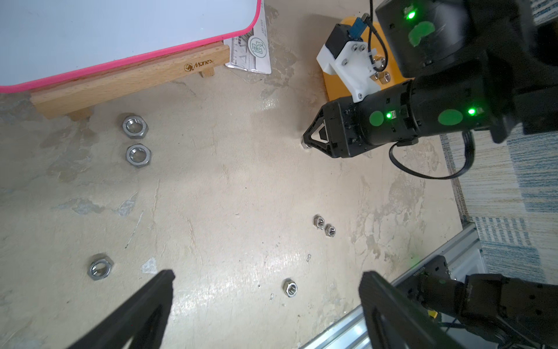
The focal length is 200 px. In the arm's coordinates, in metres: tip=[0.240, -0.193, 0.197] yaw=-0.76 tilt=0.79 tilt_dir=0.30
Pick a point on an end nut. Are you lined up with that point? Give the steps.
End nut: at (138, 153)
Going straight down, the gripper lands at: (210, 238)
Gap right in the image ≈ -0.088 m
Gap up in the image ≈ 0.096 m
Image right, in the arm's axes = (cos(yaw), sin(yaw)) = (cos(-0.76), sin(-0.76)) = (0.725, -0.689)
Image up, in the arm's axes = (-sin(yaw), cos(yaw)) = (0.689, 0.725)
Move = gap right × image right + gap up × image up = -0.088 × (0.725, -0.689) + 0.096 × (0.689, 0.725) = (0.002, 0.130) m
New position = tip + move = (0.240, -0.193) + (0.002, 0.130) = (0.242, -0.063) m
Distance to move = √(0.002² + 0.130²) = 0.130 m
Lined up (within 0.02 m)? 0.130 ≥ 0.02, so no
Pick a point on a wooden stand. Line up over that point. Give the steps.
Wooden stand: at (68, 98)
Going straight down, the gripper lands at: (210, 238)
Gap right in the image ≈ -0.135 m
Gap up in the image ≈ 0.122 m
Image right, in the arm's axes = (cos(yaw), sin(yaw)) = (cos(-0.76), sin(-0.76)) = (0.725, -0.689)
Image up, in the arm's axes = (-sin(yaw), cos(yaw)) = (0.689, 0.725)
Move = gap right × image right + gap up × image up = -0.135 × (0.725, -0.689) + 0.122 × (0.689, 0.725) = (-0.014, 0.181) m
New position = tip + move = (0.240, -0.193) + (-0.014, 0.181) = (0.226, -0.012) m
Distance to move = √((-0.014)² + 0.181²) = 0.182 m
Lined up already (within 0.02 m)? 0.182 ≥ 0.02, so no
